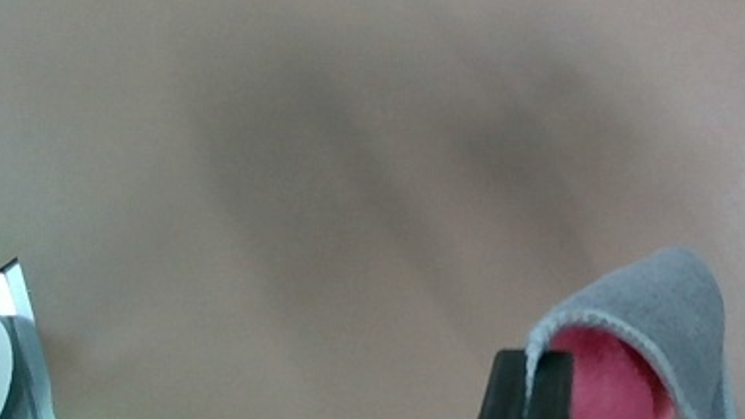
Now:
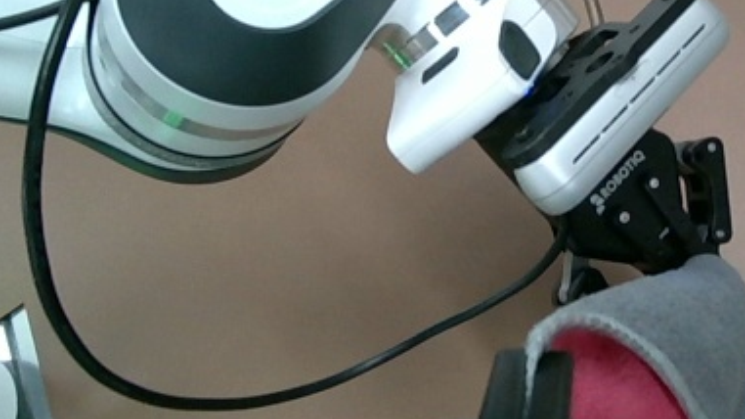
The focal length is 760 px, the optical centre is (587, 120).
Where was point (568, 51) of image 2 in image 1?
moved
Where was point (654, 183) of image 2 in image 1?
moved
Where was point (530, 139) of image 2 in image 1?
moved
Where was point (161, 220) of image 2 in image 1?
[155, 173]
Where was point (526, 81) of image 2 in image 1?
moved
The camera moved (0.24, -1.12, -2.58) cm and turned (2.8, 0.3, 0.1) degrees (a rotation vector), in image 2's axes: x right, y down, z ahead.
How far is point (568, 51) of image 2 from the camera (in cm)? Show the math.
In image 1: it moved, so can't triangulate
Depth by eye ≈ 38.1 cm
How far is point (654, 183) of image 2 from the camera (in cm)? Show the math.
In image 1: it moved, so can't triangulate
Depth by eye ≈ 38.1 cm
